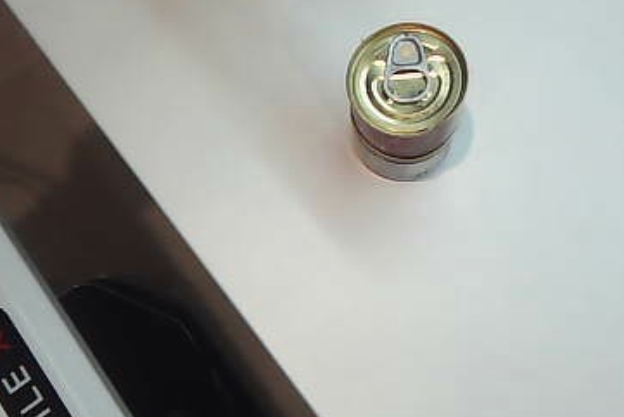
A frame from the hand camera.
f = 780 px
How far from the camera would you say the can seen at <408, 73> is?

around 355 millimetres

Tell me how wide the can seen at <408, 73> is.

around 50 millimetres

